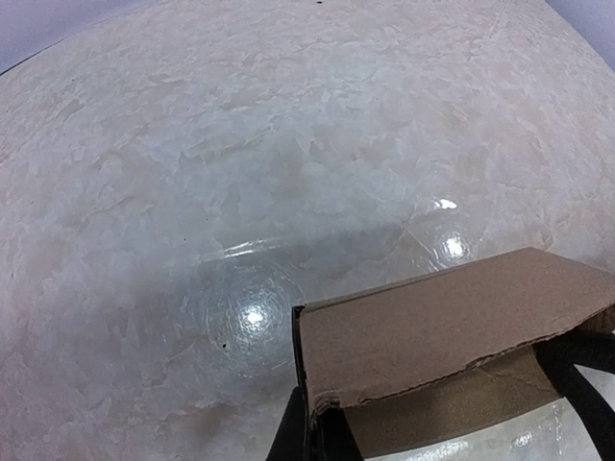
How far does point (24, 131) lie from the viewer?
0.291 metres

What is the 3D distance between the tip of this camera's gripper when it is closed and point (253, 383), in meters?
0.122

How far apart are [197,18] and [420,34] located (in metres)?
0.273

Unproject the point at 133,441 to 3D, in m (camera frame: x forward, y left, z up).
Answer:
(0.181, 0.121, -0.145)

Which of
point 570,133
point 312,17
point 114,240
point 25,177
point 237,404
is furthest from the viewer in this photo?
point 312,17

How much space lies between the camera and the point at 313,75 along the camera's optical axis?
0.996 ft

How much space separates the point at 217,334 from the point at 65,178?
0.699 feet

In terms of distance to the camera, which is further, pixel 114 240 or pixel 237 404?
pixel 114 240

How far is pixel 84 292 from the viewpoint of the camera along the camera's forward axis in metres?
0.221

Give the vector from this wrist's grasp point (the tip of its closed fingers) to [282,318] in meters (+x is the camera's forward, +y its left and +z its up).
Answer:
(0.124, 0.018, -0.006)

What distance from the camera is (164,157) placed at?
0.268 meters

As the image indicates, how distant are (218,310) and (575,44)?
24.40 inches

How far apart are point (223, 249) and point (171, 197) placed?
0.064 metres

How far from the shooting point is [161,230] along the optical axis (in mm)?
242

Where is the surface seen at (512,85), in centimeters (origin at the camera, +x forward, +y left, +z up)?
(30.9, -22.9, 16.3)

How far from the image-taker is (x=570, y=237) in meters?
0.239

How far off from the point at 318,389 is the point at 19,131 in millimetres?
442

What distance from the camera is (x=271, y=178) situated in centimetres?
25.8

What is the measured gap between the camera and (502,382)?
10.9cm

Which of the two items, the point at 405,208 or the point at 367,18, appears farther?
the point at 367,18

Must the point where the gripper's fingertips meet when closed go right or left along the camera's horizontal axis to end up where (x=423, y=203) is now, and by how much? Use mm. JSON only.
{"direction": "right", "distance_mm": 87}

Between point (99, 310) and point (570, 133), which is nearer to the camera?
point (99, 310)

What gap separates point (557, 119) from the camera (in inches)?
11.54

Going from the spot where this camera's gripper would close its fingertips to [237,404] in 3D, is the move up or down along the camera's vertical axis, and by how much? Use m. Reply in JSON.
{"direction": "down", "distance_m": 0.060}

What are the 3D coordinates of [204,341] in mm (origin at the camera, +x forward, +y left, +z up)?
(211, 69, -73)

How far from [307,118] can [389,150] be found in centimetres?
7.5

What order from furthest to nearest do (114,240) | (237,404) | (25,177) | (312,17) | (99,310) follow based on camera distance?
(312,17), (25,177), (114,240), (99,310), (237,404)
